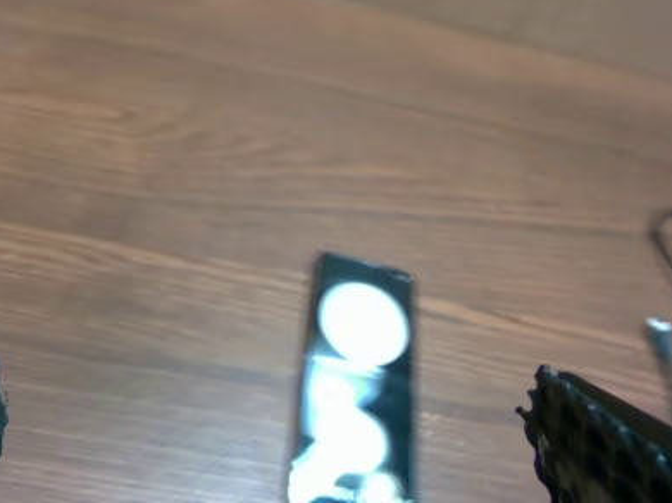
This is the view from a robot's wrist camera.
Centering the tool tip on the phone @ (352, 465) calls for a sideways translation of 44 millimetres to the right.
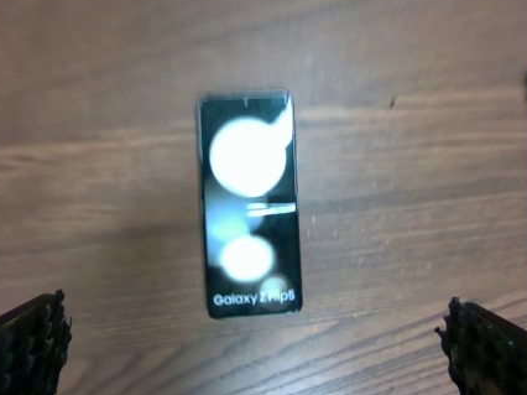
Centering the tool tip on the phone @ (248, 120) calls for a sideways translation of 9 millimetres to the left.
